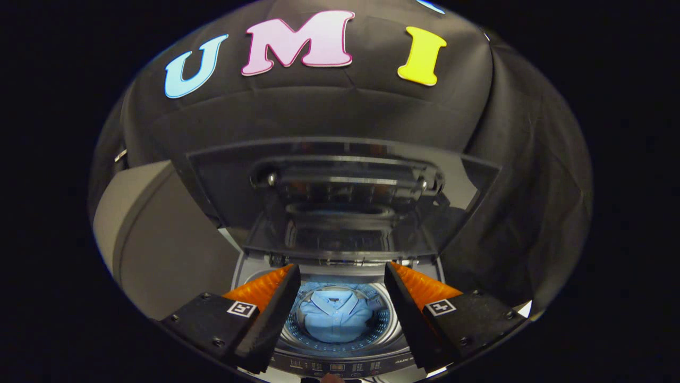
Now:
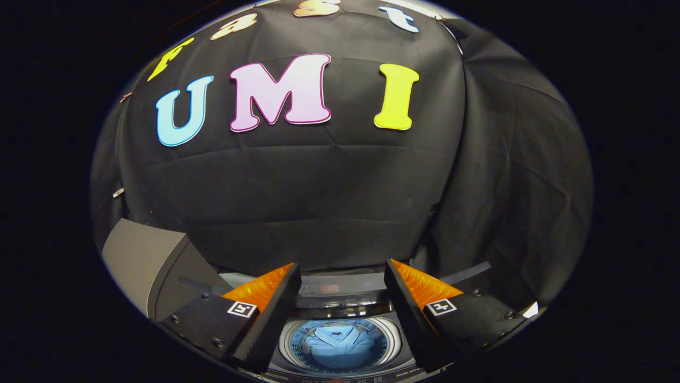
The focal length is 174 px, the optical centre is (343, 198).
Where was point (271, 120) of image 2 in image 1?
[286, 63]
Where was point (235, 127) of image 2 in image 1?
[247, 71]
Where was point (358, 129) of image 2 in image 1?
[380, 76]
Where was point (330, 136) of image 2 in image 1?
[349, 79]
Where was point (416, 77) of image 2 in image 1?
[444, 44]
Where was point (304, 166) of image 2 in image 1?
[318, 108]
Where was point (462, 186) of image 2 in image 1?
[482, 153]
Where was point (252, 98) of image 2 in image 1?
[267, 45]
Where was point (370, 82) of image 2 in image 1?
[395, 38]
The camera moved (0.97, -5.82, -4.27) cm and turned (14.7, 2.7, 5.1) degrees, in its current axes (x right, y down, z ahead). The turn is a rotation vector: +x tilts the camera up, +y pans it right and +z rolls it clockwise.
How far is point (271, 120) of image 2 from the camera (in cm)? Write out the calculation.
Same point in image 1: (286, 63)
Lens distortion: too large to triangulate
Depth by eye ≈ 48.9 cm
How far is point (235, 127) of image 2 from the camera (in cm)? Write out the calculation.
Same point in image 1: (247, 71)
Lens distortion: too large to triangulate
Depth by eye ≈ 47.2 cm
